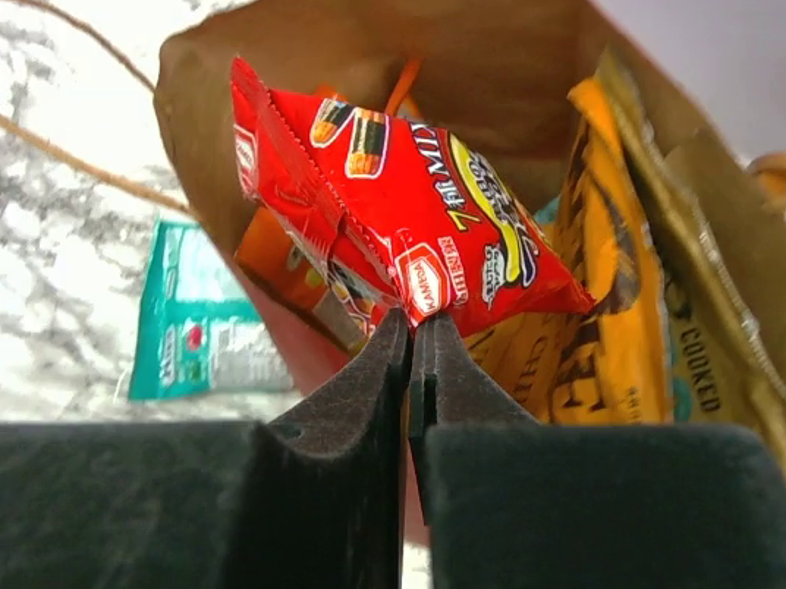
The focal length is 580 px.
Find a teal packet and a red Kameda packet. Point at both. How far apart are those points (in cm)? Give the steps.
Teal packet: at (201, 343), depth ≈ 41.9 cm
Red Kameda packet: at (401, 214), depth ≈ 14.4 cm
Gap across the image ≈ 18.4 cm
Depth gap = 41.9 − 14.4 = 27.5 cm
Straight-line distance = √(gap across the image² + depth gap²) = √(18.4² + 27.5²) = 33.1 cm
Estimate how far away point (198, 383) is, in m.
0.418
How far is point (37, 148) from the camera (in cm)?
48.7
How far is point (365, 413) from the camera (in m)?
0.080
